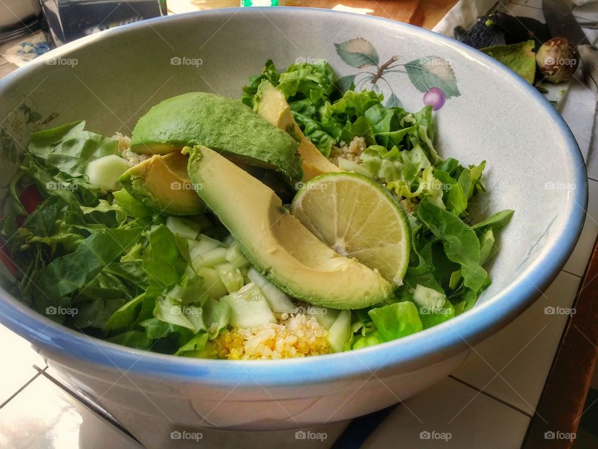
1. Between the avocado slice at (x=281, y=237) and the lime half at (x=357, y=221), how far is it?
0.033 meters.
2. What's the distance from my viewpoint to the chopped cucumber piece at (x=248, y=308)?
0.292 meters.
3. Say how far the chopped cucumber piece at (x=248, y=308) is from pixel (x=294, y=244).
0.029 meters.
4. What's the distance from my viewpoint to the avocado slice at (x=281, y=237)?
0.296 meters.
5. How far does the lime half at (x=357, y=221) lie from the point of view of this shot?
0.310 meters.
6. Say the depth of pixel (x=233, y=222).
0.292 meters.
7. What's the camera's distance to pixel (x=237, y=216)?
0.291 meters.
